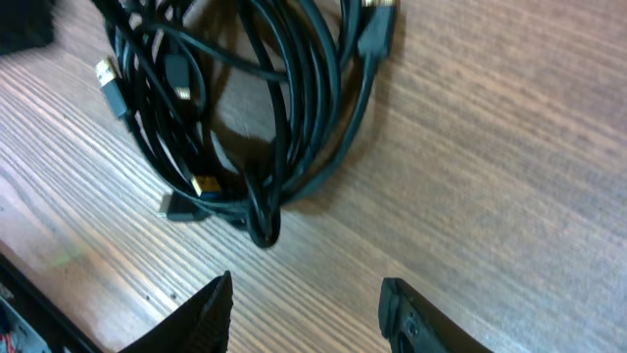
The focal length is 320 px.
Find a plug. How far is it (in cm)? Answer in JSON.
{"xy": [179, 210], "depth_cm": 18.5}
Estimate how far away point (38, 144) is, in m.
0.28
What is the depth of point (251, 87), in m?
0.18
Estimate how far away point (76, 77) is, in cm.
23.5
